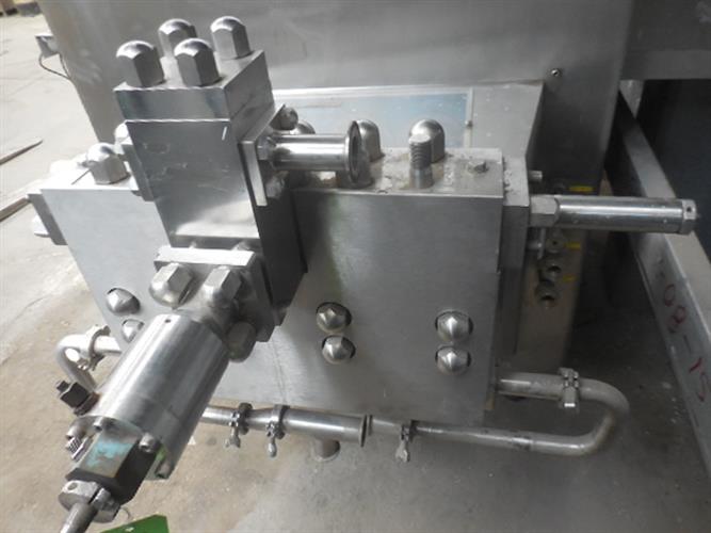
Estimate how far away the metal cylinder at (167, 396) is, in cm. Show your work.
Edge pixels: (196, 321), (134, 434)
Real size ≈ 10.1 cm
Size in the image = √((196 − 134)² + (434 − 321)²) = 129 px
Focal length ≈ 510 px
Distance from the camera = focal length × real size ÷ size in the image = 510 × 10.1 ÷ 129 = 39.9 cm
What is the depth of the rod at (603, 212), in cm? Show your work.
Edge pixels: (529, 209), (696, 217)
Real size ≈ 17.3 cm
Size in the image = √((696 − 529)² + (217 − 209)²) = 167 px
Distance from the camera = focal length × real size ÷ size in the image = 510 × 17.3 ÷ 167 = 52.8 cm
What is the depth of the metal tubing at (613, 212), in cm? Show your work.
Edge pixels: (529, 209), (696, 217)
Real size ≈ 17.3 cm
Size in the image = √((696 − 529)² + (217 − 209)²) = 167 px
Distance from the camera = focal length × real size ÷ size in the image = 510 × 17.3 ÷ 167 = 52.8 cm
